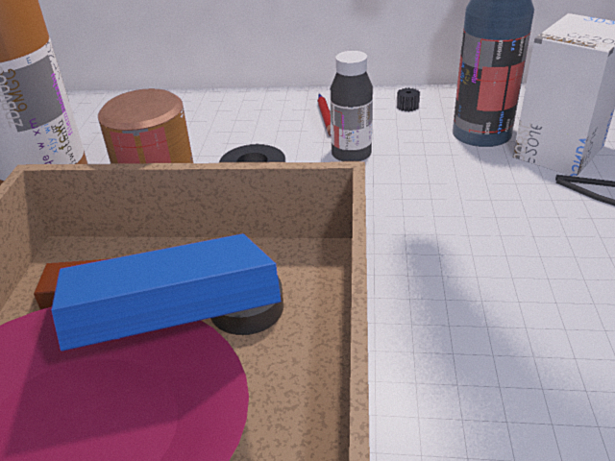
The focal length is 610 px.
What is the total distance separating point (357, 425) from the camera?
30.4 centimetres

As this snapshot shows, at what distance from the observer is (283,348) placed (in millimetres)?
441

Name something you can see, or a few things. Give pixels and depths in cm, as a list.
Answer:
- box (161, 290): 33.9 cm
- bottle (351, 109): 60.6 cm
- gear (407, 99): 71.9 cm
- pen (325, 111): 71.5 cm

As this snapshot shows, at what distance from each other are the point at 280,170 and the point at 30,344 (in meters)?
0.23

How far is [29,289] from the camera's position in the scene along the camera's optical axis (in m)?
0.50

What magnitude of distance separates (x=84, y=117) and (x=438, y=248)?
481 mm

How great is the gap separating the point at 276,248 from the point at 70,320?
0.23 m

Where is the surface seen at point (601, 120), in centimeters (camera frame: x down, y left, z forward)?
(-10.4, -27.8, 59.4)

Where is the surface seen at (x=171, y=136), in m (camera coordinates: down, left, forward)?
(-0.080, 0.116, 0.519)

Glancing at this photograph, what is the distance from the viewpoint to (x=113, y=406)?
35.0 cm

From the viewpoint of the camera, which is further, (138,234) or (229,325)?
(138,234)

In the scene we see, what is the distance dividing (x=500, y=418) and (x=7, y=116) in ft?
1.51

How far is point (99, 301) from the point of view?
1.080ft

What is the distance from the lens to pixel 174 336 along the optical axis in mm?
390

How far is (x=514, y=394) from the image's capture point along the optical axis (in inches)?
15.98

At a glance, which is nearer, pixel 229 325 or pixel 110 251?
pixel 229 325

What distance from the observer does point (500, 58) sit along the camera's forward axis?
1.953ft
